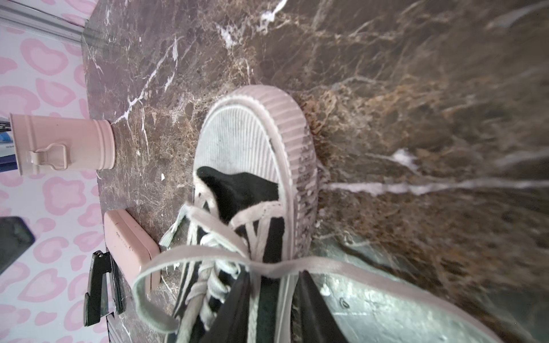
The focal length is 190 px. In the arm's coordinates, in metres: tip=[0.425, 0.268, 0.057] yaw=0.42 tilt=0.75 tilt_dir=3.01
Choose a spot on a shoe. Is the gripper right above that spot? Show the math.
Shoe: at (250, 215)
Spot straight below the gripper: (276, 278)
Error right in the picture ~ -0.012 m
Error up in the picture ~ 0.029 m
Picture right, in the arm's axes = (cos(yaw), sin(yaw)) = (cos(0.42), sin(0.42)) = (0.913, 0.408)
Picture up, in the arm's axes = (-sin(yaw), cos(yaw)) = (-0.408, 0.913)
Move = error right * picture right + error up * picture up = -0.012 * (0.913, 0.408) + 0.029 * (-0.408, 0.913) = (-0.023, 0.022) m
New position = tip + move = (0.425, 0.268) + (-0.023, 0.022) = (0.402, 0.290) m
Length of the move = sqrt((-0.023)**2 + 0.022**2) = 0.032 m
Lined up (within 0.02 m)? 0.032 >= 0.02, so no
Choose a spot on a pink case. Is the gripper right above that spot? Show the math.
Pink case: at (132, 247)
Spot straight below the gripper: (276, 278)
Error right in the picture ~ -0.263 m
Error up in the picture ~ -0.067 m, after correcting for the viewing angle (in raw pixels, the point is above the landing spot)
Picture right, in the arm's axes = (cos(yaw), sin(yaw)) = (cos(0.42), sin(0.42)) = (0.913, 0.408)
Picture up, in the arm's axes = (-sin(yaw), cos(yaw)) = (-0.408, 0.913)
Move = error right * picture right + error up * picture up = -0.263 * (0.913, 0.408) + (-0.067) * (-0.408, 0.913) = (-0.213, -0.168) m
New position = tip + move = (0.425, 0.268) + (-0.213, -0.168) = (0.212, 0.100) m
Length of the move = sqrt((-0.213)**2 + (-0.168)**2) = 0.271 m
Lined up (within 0.02 m)? 0.271 >= 0.02, so no
